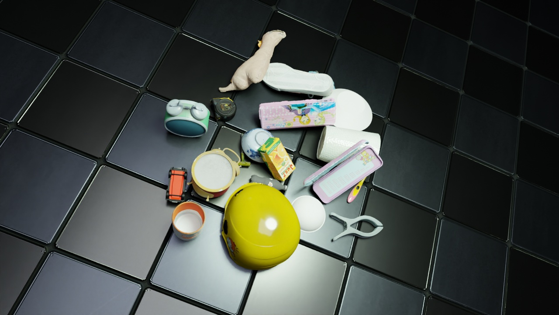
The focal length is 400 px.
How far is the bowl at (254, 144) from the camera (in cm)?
118.6
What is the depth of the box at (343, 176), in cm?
114.2
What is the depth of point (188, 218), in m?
0.997
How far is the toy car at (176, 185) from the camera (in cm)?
109.4
